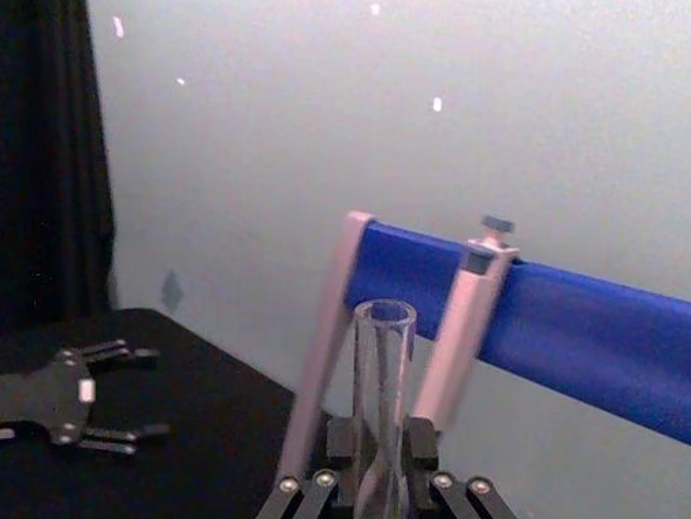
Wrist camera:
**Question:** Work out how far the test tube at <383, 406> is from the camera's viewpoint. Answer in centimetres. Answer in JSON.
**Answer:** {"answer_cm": 14}

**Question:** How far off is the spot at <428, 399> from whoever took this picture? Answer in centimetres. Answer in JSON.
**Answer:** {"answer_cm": 33}

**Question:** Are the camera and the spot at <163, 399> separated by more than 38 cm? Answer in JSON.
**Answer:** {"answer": true}

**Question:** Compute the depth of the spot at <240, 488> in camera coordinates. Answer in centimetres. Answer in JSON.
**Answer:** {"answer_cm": 51}

